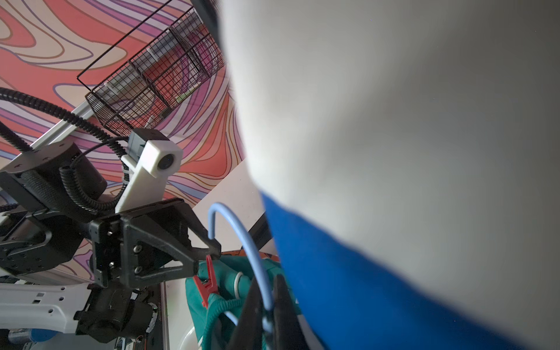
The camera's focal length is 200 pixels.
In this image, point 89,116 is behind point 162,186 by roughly 26 cm.
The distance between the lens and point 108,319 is 37 cm.
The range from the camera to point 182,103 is 60 cm.
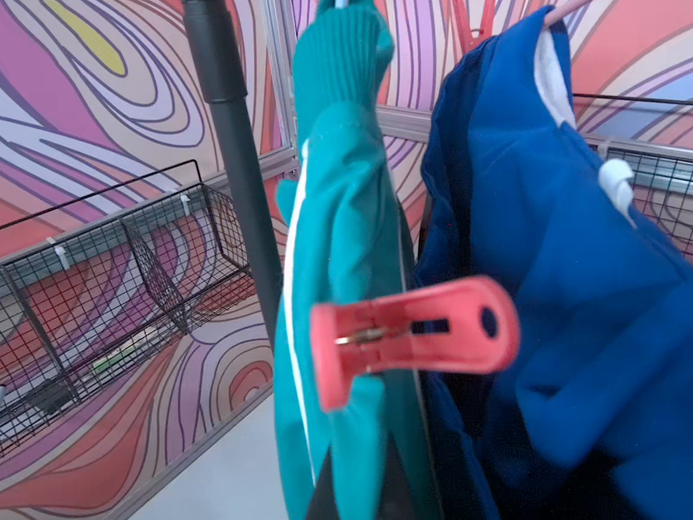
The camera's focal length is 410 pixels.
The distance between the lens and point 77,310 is 54 cm.
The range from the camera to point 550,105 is 17 cm.
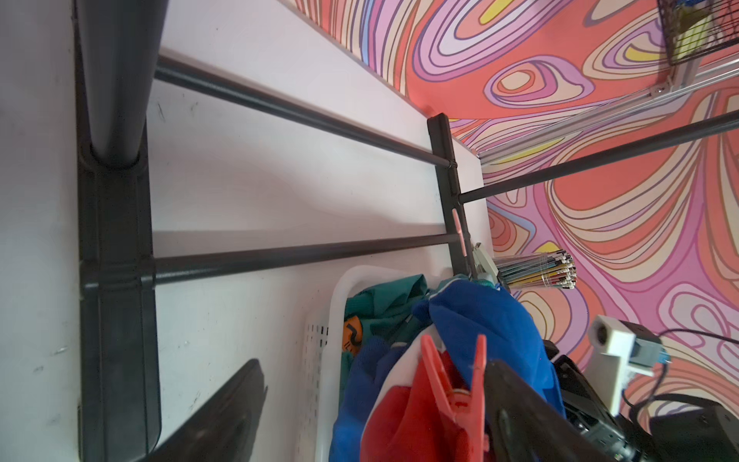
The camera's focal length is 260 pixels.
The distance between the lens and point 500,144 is 82 cm.
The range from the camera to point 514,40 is 49 cm.
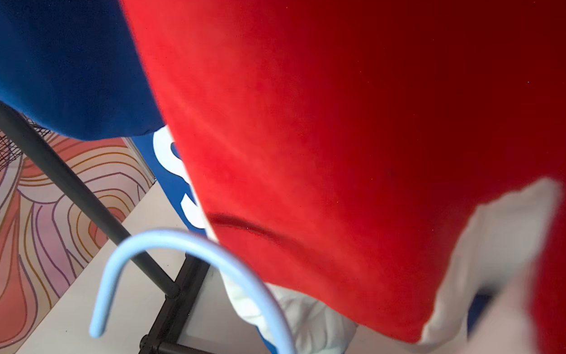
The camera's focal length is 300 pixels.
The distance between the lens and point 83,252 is 70 cm.
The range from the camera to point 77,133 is 17 cm.
